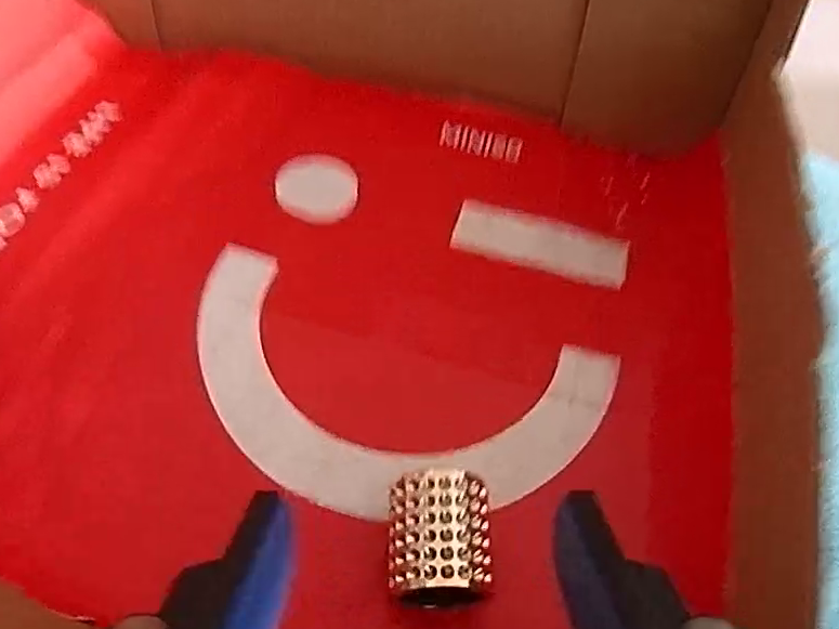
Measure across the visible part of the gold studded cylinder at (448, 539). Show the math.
Actual span ≈ 2.4 cm
Edges: (388, 541), (490, 539)
Apparent span = √((490 - 388)² + (541 - 539)²) = 102 px
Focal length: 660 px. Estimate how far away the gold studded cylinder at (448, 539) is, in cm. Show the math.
Depth = focal length × actual span / apparent span = 660 × 2.4 / 102 = 15.5 cm
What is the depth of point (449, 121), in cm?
28.0
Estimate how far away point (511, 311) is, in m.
0.22
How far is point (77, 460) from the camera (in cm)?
17.5
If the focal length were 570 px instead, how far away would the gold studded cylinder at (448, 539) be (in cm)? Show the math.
Depth = focal length × actual span / apparent span = 570 × 2.4 / 102 = 13.4 cm
